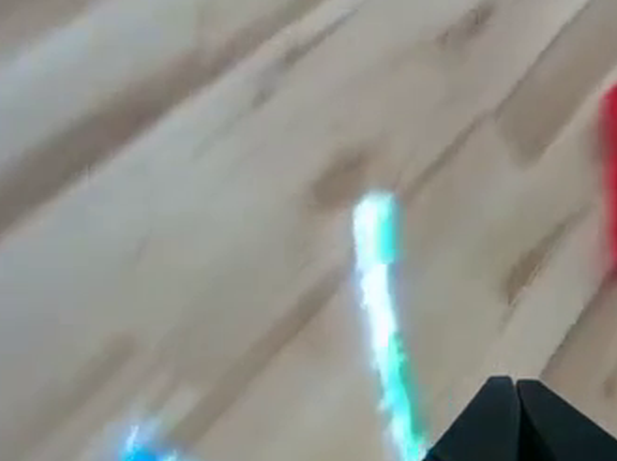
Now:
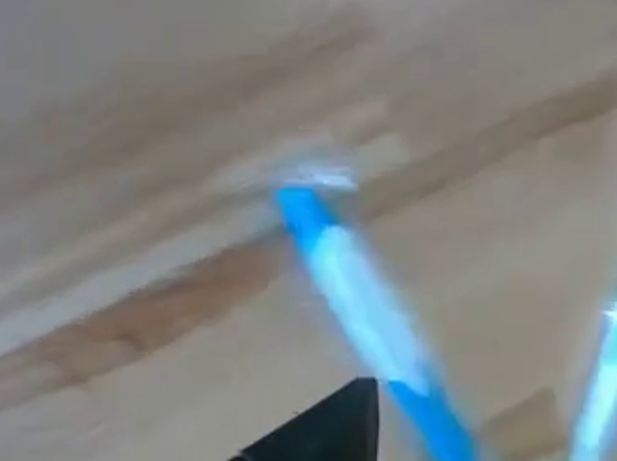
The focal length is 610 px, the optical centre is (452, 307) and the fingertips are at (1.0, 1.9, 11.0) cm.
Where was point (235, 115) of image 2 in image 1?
[67, 425]
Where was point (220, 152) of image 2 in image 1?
[67, 450]
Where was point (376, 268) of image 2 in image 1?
out of view
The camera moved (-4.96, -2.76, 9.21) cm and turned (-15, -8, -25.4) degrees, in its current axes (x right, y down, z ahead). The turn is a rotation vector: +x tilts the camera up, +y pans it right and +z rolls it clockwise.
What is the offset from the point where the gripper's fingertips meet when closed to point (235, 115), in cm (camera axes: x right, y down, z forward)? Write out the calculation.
In image 1: (67, 425)
Lens distortion: too large to triangulate
Depth by eye ≈ 13.9 cm
Right of the camera = (x - centre x) × depth / focal length = (235 - 452) × 13.9 / 610 = -4.9 cm
Down from the camera = (y - centre y) × depth / focal length = (115 - 307) × 13.9 / 610 = -4.4 cm
Offset = (right, down, depth) - fingertips = (-4.9, -4.4, 13.9) - (1.0, 1.9, 11.0) = (-5.9, -6.3, 2.9) cm
If I closed now, would that point be between the fingertips? no
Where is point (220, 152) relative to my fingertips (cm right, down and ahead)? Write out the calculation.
In image 1: (67, 450)
Lens distortion: small, but the point shifts too little to triangulate reliably
Depth by eye ≈ 14.1 cm
Right of the camera = (x - centre x) × depth / focal length = (220 - 452) × 14.1 / 610 = -5.4 cm
Down from the camera = (y - centre y) × depth / focal length = (152 - 307) × 14.1 / 610 = -3.6 cm
Offset = (right, down, depth) - fingertips = (-5.4, -3.6, 14.1) - (1.0, 1.9, 11.0) = (-6.4, -5.5, 3.1) cm
If I closed now, would that point be between the fingertips? no
